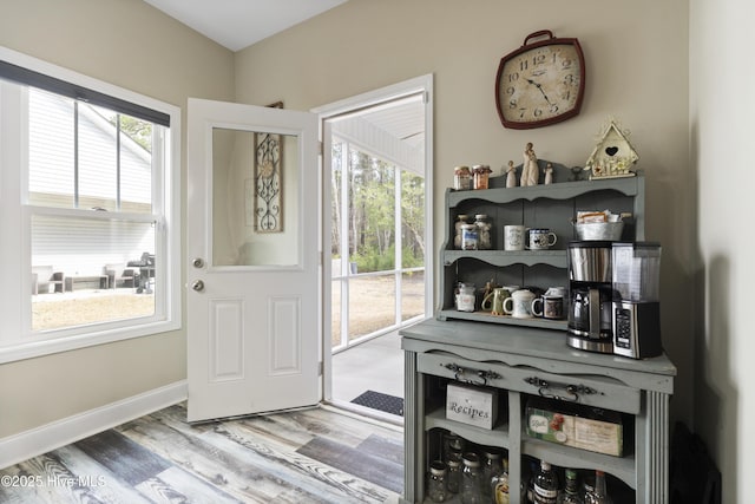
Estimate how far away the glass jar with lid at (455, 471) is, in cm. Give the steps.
Opposite edges: (454, 453), (454, 494)
Actual size ≈ 17.5 cm
Apparent size = 494 - 453 = 41 px
Focal length ≈ 360 px
Distance = focal length × actual size / apparent size = 360 × 17.5 / 41 = 153.7 cm
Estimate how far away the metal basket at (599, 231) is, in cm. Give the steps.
Opposite edges: (576, 232), (623, 230)
Actual size ≈ 18.0 cm
Apparent size = √((623 - 576)² + (232 - 230)²) = 47 px
Distance = focal length × actual size / apparent size = 360 × 18.0 / 47 = 137.9 cm
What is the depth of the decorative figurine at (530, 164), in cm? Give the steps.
Opposite edges: (532, 142), (528, 186)
Actual size ≈ 19.9 cm
Apparent size = √((532 - 528)² + (186 - 142)²) = 44 px
Distance = focal length × actual size / apparent size = 360 × 19.9 / 44 = 162.8 cm
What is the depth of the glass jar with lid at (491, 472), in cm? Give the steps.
Opposite edges: (493, 448), (492, 503)
Actual size ≈ 23.0 cm
Apparent size = √((493 - 492)² + (503 - 448)²) = 55 px
Distance = focal length × actual size / apparent size = 360 × 23.0 / 55 = 150.5 cm
